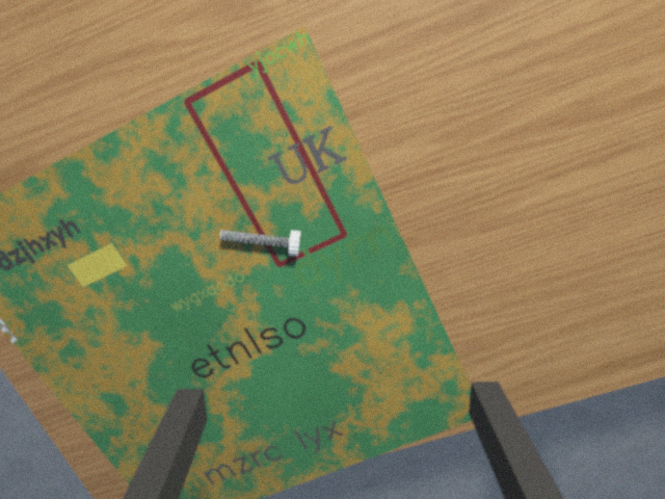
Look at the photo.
- which farther the bolt at column 265, row 239 vs pixel column 50, row 360: Pixel column 50, row 360
- pixel column 17, row 427 range from camera: 1443 mm
- camera depth of pixel column 50, row 454: 1478 mm
- farther target (pixel column 599, row 480, pixel column 520, row 363): Pixel column 599, row 480
- pixel column 642, row 236 distance from viewpoint: 272 mm
- camera-to-pixel column 659, row 393 distance: 1362 mm
